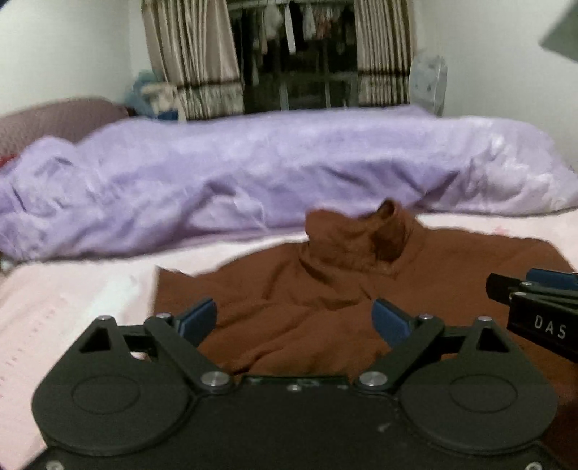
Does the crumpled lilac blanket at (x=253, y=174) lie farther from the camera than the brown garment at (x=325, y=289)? Yes
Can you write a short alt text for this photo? A black robot gripper reaches toward a brown garment spread out on a bed with rumpled bedding.
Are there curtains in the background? Yes, striped curtains hang in the background.
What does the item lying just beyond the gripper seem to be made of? Soft fabric
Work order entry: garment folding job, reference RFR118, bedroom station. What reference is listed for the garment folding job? The garment folding job has the reference RFR118.
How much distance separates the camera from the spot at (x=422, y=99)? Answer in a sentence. It's about 194 cm away.
